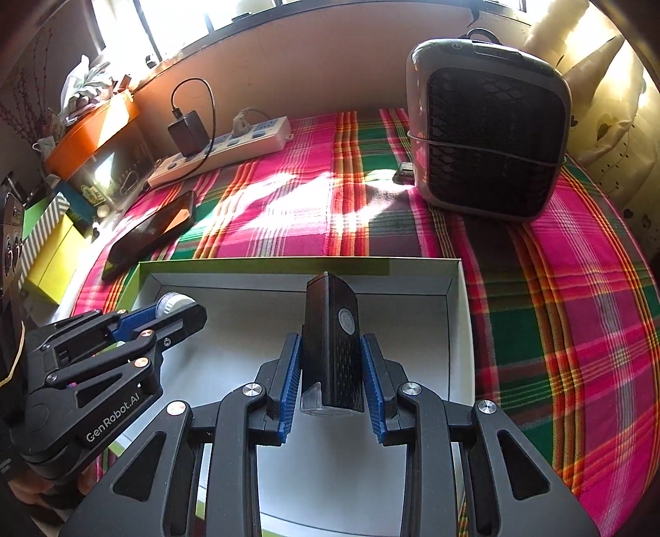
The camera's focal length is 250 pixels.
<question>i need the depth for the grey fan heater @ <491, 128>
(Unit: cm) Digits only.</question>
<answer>11.1</answer>
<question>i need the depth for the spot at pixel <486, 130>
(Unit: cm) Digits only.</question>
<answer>11.4</answer>
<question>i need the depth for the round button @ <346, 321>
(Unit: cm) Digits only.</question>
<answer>11.4</answer>
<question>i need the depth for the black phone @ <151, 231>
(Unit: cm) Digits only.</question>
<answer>25.1</answer>
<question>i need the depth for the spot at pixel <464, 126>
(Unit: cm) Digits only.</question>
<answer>11.9</answer>
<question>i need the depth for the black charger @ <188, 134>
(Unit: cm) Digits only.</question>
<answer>29.8</answer>
